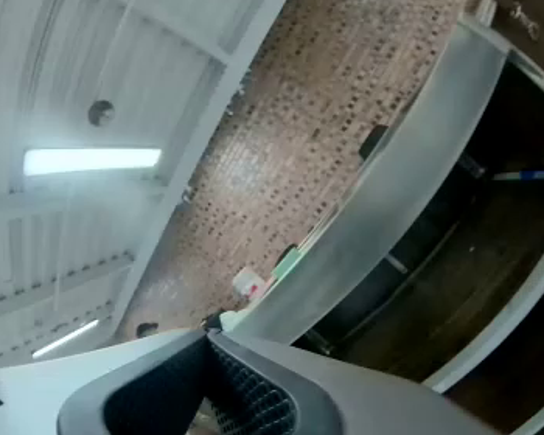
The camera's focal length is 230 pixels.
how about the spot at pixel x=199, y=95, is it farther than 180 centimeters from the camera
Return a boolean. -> True
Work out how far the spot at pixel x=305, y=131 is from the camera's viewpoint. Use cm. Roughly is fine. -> 291 centimeters
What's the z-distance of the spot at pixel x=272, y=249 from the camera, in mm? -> 3456 millimeters
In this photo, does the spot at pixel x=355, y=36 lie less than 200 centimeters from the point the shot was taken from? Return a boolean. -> False
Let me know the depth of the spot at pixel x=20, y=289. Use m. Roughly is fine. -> 2.15 meters
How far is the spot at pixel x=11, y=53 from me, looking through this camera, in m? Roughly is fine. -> 0.79 meters
